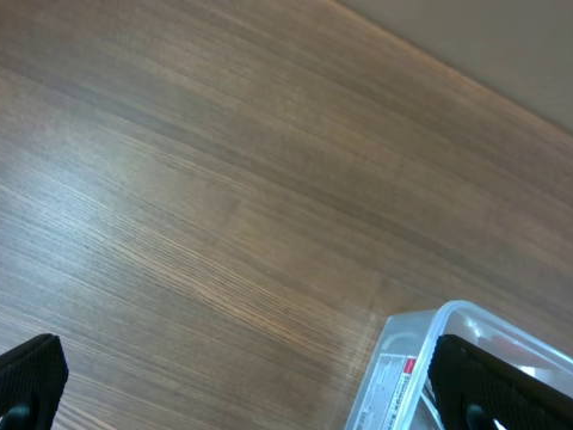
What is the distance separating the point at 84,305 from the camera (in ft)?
1.033

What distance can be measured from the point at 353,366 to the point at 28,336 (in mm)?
286

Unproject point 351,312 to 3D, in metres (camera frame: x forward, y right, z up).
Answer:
(0.379, 0.061, -0.094)

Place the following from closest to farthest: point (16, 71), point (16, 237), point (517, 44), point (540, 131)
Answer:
point (16, 237)
point (16, 71)
point (517, 44)
point (540, 131)

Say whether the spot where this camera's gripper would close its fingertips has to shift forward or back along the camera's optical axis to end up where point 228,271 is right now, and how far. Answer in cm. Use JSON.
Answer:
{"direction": "forward", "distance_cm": 26.1}

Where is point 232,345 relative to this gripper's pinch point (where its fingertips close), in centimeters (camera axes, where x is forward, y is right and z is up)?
(24.6, -3.9, -8.2)

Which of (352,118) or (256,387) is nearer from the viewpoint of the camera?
(256,387)

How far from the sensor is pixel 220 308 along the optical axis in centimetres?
34.5

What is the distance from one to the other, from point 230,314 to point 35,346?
0.275 m

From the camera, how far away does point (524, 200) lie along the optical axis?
18.43 inches

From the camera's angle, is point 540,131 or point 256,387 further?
point 540,131

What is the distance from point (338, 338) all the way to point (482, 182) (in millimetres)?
248

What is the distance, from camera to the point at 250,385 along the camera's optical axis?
1.105 feet

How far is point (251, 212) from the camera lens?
376 mm

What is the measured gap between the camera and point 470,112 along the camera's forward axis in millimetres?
480

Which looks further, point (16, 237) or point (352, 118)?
point (352, 118)

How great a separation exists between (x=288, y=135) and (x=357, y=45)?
0.150 meters

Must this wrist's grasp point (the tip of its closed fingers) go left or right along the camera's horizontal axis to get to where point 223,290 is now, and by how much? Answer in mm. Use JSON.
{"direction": "left", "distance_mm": 48}

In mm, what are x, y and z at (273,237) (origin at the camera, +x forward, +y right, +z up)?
(376, -13, -21)

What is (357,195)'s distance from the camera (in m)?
0.412

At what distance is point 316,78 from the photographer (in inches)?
17.11

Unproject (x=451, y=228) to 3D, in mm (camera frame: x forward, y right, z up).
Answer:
(432, 176, -15)

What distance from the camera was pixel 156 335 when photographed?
0.325 m

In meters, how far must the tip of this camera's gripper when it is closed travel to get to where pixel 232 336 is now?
0.262

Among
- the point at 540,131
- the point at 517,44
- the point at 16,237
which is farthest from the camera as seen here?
the point at 540,131

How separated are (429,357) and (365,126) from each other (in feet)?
0.826

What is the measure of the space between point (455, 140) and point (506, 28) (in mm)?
124
